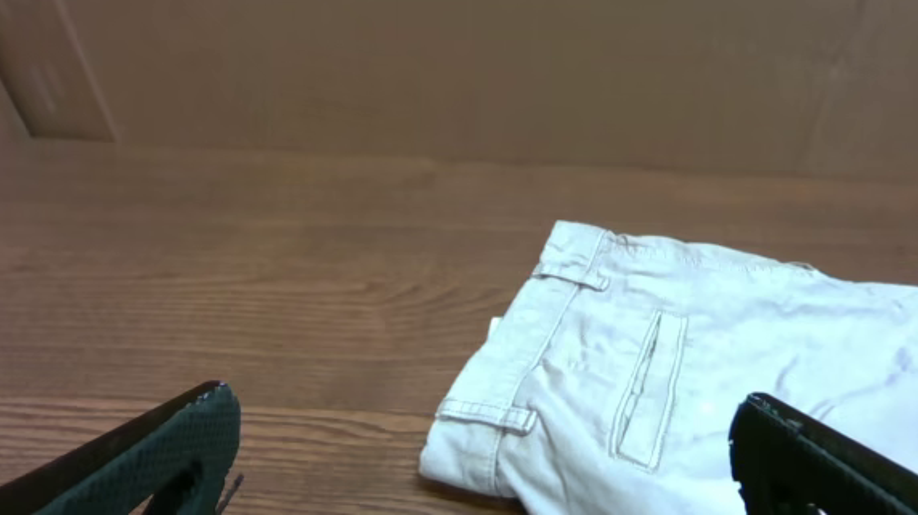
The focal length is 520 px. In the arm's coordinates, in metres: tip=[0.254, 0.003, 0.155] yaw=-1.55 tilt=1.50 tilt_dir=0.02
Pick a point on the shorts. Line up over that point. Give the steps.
Shorts: at (657, 324)
Spot straight below the gripper: below the picture
Gap right in the picture ≈ 0.113 m
Gap up in the picture ≈ 0.187 m
Picture right, in the arm's axes = (cos(yaw), sin(yaw)) = (cos(-1.55), sin(-1.55)) = (0.021, -1.000)
Picture up, in the arm's axes = (-sin(yaw), cos(yaw)) = (1.000, 0.021)
Move = gap right × picture right + gap up × picture up = 0.113 × (0.021, -1.000) + 0.187 × (1.000, 0.021) = (0.189, -0.109) m
New position = tip + move = (0.254, 0.003) + (0.189, -0.109) = (0.443, -0.106) m
Distance to move = √(0.189² + (-0.109)²) = 0.218 m
Lined up already (within 0.02 m)? 0.218 ≥ 0.02, so no
